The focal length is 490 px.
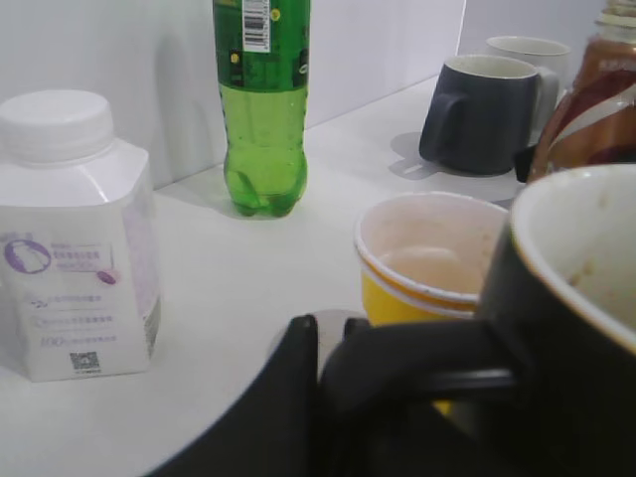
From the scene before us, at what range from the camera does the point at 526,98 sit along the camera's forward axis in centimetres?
40.0

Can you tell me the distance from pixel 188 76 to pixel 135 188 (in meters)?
0.204

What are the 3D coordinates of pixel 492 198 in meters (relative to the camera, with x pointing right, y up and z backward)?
(0.139, 0.018, -0.392)

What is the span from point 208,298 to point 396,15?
0.439 m

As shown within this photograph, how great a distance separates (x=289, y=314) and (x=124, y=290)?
0.301 feet

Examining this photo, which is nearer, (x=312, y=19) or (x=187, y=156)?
(x=187, y=156)

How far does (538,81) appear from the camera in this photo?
1.337 feet

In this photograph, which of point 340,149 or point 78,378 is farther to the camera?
point 340,149

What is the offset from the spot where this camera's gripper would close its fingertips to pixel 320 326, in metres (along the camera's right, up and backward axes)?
(-0.002, -0.021, -0.138)

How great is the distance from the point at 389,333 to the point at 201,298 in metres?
0.214

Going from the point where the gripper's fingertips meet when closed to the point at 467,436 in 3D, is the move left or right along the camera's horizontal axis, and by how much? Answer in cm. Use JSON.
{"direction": "right", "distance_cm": 1.9}

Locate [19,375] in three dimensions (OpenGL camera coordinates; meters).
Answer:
(-0.137, -0.071, -0.225)

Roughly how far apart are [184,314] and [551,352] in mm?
223

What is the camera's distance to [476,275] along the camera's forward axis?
213 millimetres

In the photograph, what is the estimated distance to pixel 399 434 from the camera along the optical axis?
70 millimetres

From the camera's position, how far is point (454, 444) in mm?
69

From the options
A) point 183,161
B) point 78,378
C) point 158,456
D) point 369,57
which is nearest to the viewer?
point 158,456

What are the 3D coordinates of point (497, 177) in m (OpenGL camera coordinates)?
(0.155, 0.037, -0.426)

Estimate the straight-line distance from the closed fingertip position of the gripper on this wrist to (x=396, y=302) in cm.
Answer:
6.0

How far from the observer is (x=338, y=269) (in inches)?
11.88

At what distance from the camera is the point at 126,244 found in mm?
196

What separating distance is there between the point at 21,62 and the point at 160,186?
127 millimetres

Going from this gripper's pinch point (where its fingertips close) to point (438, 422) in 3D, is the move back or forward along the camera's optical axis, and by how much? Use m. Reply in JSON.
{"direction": "back", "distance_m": 0.045}

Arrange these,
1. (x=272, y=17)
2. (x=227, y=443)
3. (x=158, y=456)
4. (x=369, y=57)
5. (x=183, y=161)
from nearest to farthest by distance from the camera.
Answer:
(x=227, y=443) < (x=158, y=456) < (x=272, y=17) < (x=183, y=161) < (x=369, y=57)

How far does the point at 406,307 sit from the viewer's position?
0.560ft

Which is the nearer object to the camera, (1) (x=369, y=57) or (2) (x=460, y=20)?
(1) (x=369, y=57)

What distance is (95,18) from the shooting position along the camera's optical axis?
31.0 centimetres
